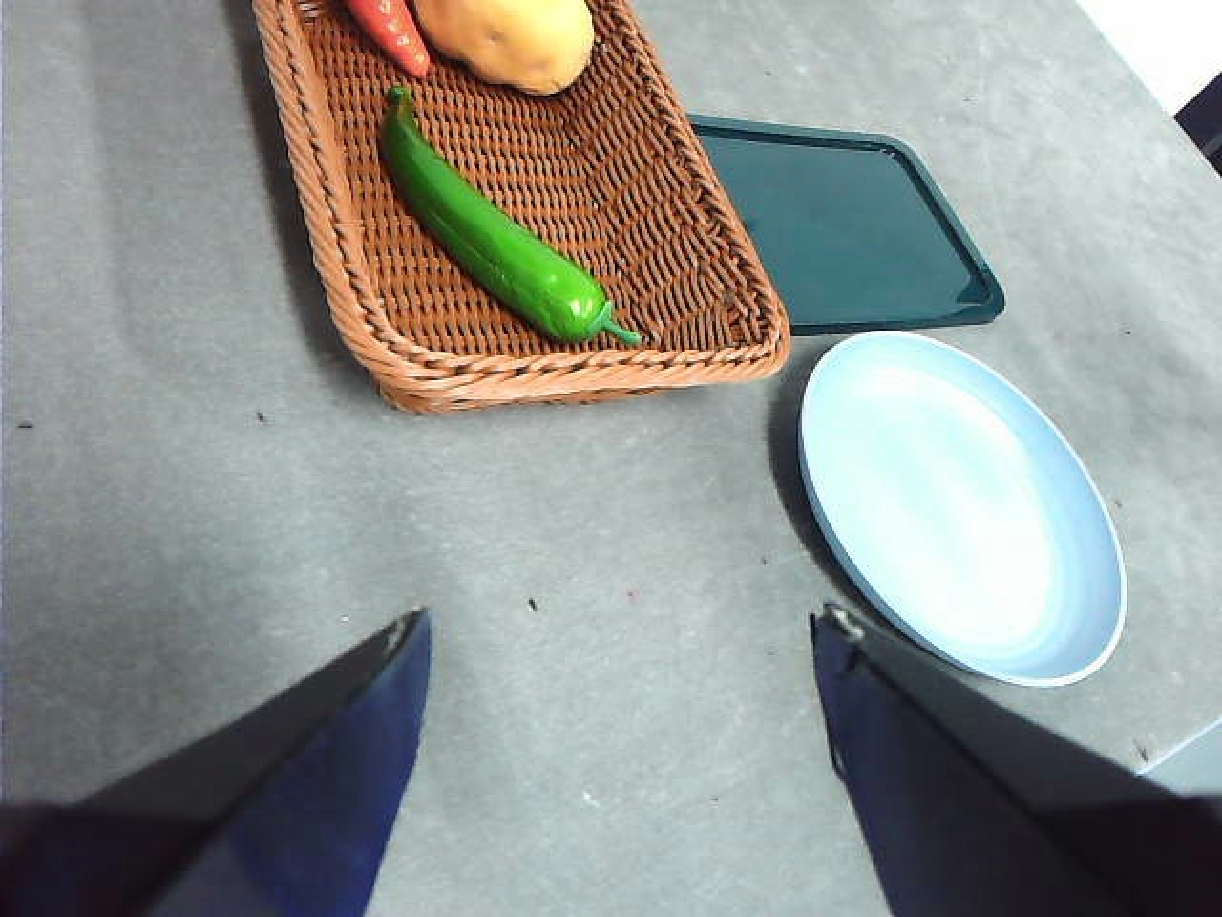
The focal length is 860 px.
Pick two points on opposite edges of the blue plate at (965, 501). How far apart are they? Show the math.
Real size ≈ 20.2 cm
Edge pixels: (821, 355), (1099, 668)
Size in pixels = √((1099 − 821)² + (668 − 355)²) = 419 px
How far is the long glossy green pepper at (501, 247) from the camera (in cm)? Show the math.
Real size ≈ 14.0 cm
Edge pixels: (384, 127), (592, 340)
Size in pixels = √((592 − 384)² + (340 − 127)²) = 298 px
Distance from the camera = focal length × real size ÷ size in pixels = 860 × 14.0 ÷ 298 = 40.4 cm
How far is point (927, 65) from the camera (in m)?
0.74
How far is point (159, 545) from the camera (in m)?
0.29
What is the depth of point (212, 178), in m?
0.37
